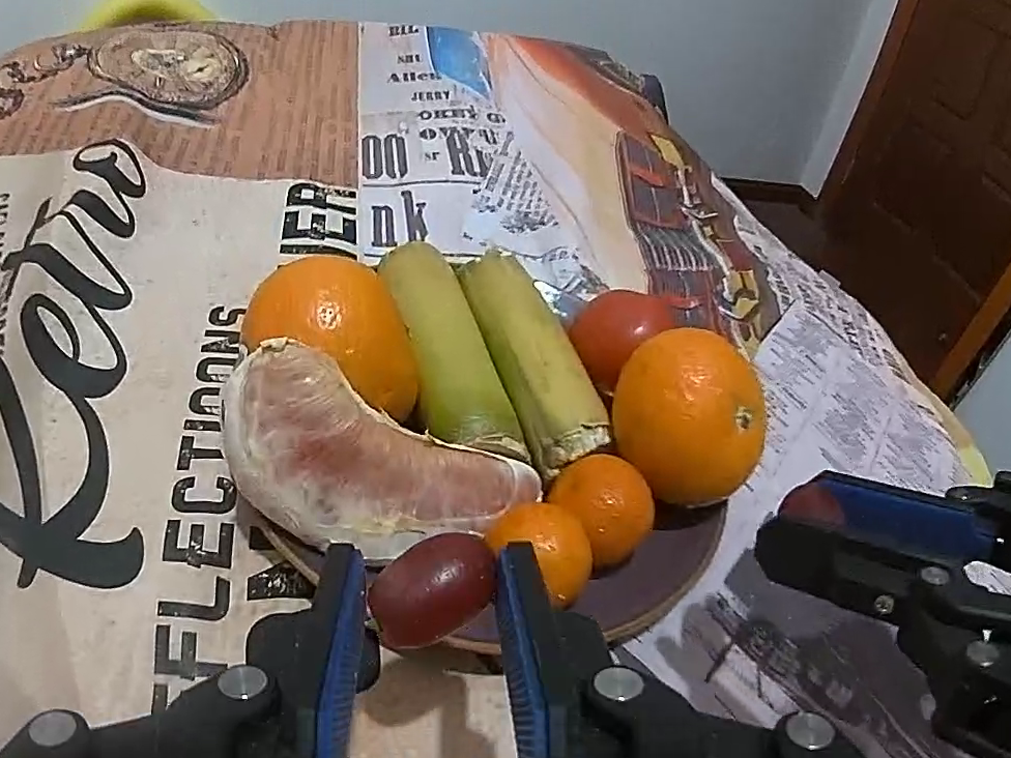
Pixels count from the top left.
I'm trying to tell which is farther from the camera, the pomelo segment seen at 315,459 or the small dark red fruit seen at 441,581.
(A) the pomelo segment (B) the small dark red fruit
(A) the pomelo segment
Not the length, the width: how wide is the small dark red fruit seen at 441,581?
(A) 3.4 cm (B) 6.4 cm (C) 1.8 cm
(C) 1.8 cm
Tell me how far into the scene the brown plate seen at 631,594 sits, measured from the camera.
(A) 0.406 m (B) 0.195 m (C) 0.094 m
(B) 0.195 m
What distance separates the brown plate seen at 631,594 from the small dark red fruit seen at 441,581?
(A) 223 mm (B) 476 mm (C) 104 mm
(C) 104 mm
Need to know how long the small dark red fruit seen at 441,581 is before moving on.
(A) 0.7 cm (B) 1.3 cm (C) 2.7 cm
(C) 2.7 cm
